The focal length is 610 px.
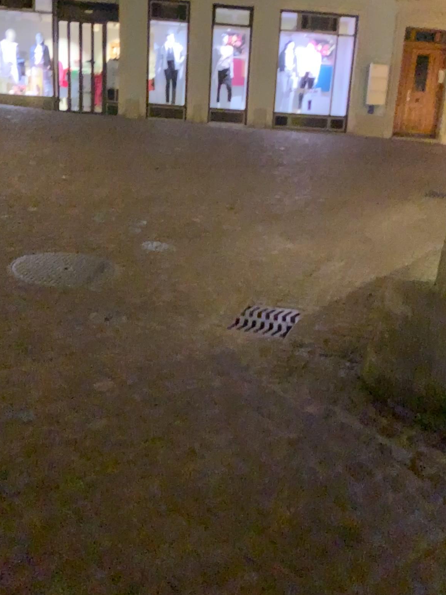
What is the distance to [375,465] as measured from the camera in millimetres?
2368

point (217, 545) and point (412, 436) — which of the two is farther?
point (412, 436)

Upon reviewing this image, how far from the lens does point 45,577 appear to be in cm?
168

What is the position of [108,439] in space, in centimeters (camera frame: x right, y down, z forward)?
(-43, 54, 233)

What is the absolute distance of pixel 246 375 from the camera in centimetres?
297

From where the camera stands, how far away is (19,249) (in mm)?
4479

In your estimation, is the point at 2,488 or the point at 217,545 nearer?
the point at 217,545

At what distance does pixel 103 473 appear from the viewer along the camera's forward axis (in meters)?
2.13

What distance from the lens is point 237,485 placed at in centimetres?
215

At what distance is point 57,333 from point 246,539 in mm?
1717

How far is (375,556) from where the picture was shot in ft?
6.28

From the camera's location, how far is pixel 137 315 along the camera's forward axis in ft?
11.7

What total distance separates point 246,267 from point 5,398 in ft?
8.08

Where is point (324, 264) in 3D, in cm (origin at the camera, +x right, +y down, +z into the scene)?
(80, -26, 476)

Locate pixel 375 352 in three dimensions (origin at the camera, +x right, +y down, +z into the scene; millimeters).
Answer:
(733, 267, 2898)

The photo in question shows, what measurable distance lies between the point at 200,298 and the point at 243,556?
2275 millimetres

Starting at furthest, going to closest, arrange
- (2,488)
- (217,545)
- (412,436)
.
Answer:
1. (412,436)
2. (2,488)
3. (217,545)

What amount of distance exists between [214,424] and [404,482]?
2.52 feet

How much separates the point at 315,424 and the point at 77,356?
1.20 metres

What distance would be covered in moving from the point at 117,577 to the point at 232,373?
1.38m

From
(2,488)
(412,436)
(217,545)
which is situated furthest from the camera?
(412,436)

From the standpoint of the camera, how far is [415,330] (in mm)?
2729
